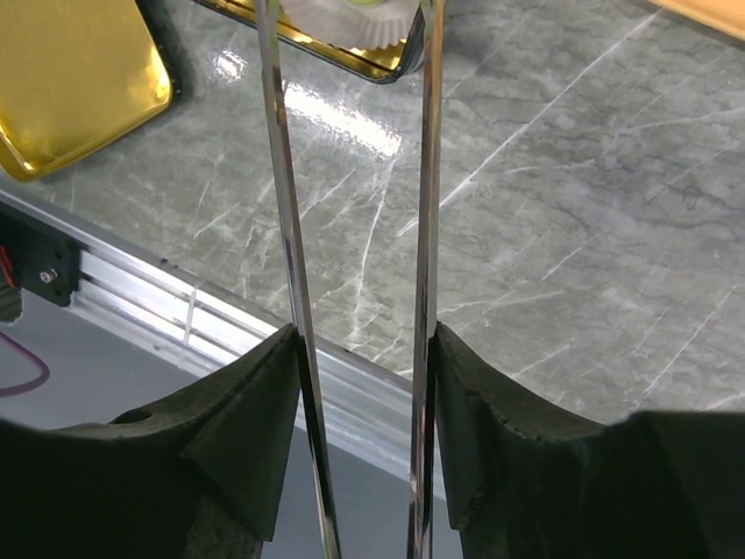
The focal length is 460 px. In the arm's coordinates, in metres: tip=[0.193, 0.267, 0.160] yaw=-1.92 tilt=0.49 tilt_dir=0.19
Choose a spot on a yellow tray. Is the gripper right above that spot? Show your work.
Yellow tray: at (84, 76)
Going straight down, the gripper lands at: (439, 202)
Offset right in the picture ≈ -0.237 m
Offset up in the picture ≈ 0.070 m
Picture right, in the arm's axes = (cos(yaw), sin(yaw)) = (cos(-1.92), sin(-1.92)) = (-0.342, -0.940)
Picture up, in the arm's axes = (-sin(yaw), cos(yaw)) = (0.940, -0.342)
Move = offset right · picture right + offset up · picture up = -0.237 · (-0.342, -0.940) + 0.070 · (0.940, -0.342) = (0.147, 0.199) m
Target = tip + move = (0.193, 0.267) + (0.147, 0.199) = (0.340, 0.466) m
Length of the move = √(0.147² + 0.199²) = 0.247 m
Lined up (within 0.02 m)? 0.247 ≥ 0.02, so no
